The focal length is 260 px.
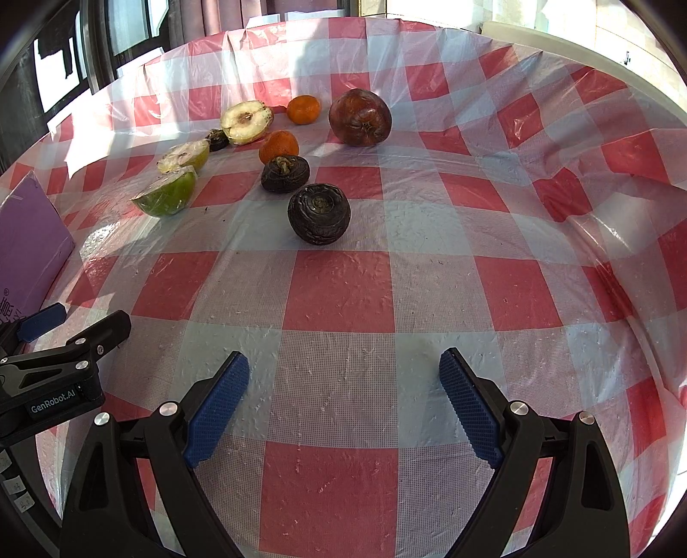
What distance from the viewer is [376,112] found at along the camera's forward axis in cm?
22.1

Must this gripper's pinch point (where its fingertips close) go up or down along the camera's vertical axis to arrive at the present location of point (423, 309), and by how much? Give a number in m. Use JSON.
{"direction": "up", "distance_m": 0.024}

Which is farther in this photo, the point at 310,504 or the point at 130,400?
the point at 130,400

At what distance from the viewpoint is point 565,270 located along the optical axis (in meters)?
0.15

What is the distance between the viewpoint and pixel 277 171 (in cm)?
19.5

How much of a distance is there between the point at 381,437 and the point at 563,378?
0.367ft

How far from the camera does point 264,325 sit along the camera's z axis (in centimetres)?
13.4

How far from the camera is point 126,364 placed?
11.6 centimetres

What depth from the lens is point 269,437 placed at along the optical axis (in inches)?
3.93

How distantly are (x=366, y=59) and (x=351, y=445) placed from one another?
1.350 ft

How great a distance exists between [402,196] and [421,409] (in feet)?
0.53

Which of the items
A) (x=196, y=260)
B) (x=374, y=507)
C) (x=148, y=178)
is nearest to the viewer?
(x=374, y=507)

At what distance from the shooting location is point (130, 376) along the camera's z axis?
11.1 centimetres

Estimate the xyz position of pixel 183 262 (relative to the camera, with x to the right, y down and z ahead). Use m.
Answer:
(-0.115, -0.016, 0.163)

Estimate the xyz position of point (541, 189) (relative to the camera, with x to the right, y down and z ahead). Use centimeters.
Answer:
(20.8, -10.2, 21.0)

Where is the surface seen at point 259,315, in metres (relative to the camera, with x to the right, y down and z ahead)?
(-0.046, 0.016, 0.138)

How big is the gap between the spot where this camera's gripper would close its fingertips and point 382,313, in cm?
3.0

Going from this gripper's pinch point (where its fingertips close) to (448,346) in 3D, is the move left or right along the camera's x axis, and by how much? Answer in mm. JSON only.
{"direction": "right", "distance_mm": 51}

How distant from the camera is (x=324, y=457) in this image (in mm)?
95

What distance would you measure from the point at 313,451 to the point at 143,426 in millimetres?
69

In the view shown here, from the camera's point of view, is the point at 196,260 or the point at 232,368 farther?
the point at 196,260

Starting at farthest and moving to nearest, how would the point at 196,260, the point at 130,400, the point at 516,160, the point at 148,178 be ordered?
the point at 148,178 → the point at 516,160 → the point at 196,260 → the point at 130,400

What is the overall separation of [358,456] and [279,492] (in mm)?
39

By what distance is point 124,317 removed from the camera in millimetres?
122

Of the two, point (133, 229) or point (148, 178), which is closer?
point (133, 229)

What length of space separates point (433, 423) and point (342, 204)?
13.1 cm

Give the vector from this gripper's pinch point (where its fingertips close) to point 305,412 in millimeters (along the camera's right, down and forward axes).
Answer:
(-19, 20, -22)
